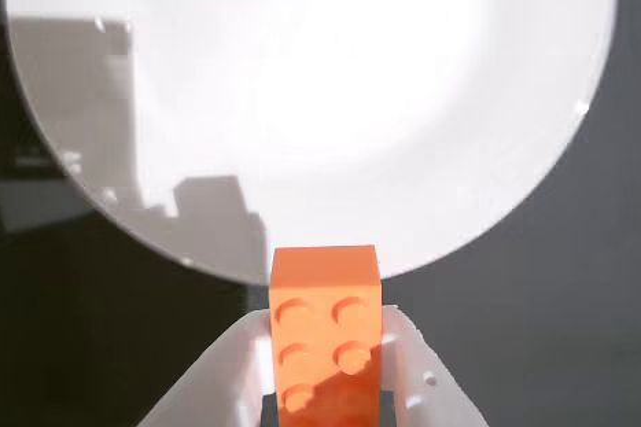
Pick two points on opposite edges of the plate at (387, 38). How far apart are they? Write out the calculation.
True size ≈ 17.4 cm
Edge pixels: (10, 38), (611, 38)
Apparent size = 611 - 10 = 601 px
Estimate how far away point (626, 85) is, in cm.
15.5
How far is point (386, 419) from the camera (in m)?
0.153
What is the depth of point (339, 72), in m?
0.154
